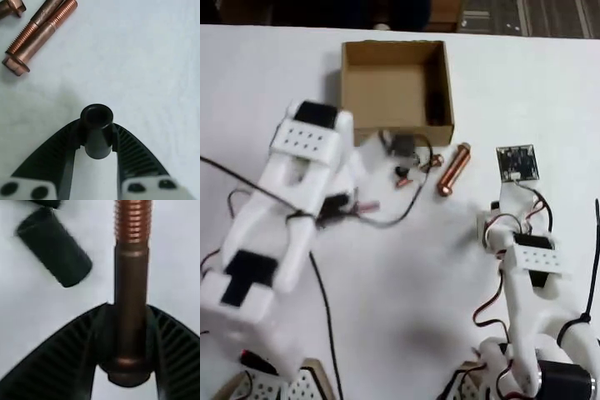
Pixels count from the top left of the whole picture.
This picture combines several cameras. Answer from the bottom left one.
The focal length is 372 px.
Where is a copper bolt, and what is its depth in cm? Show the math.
Pixel: (132, 231)
Opposite edges: (115, 258), (148, 259)
Size in the image = sqrt((148 - 115)^2 + (259 - 258)^2) = 33 px
True size: about 1.0 cm
Depth = focal length * true size / size in the image = 372 * 1.0 / 33 = 11.3 cm
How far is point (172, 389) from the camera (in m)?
0.092
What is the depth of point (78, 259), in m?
0.165
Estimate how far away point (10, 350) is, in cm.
19.9
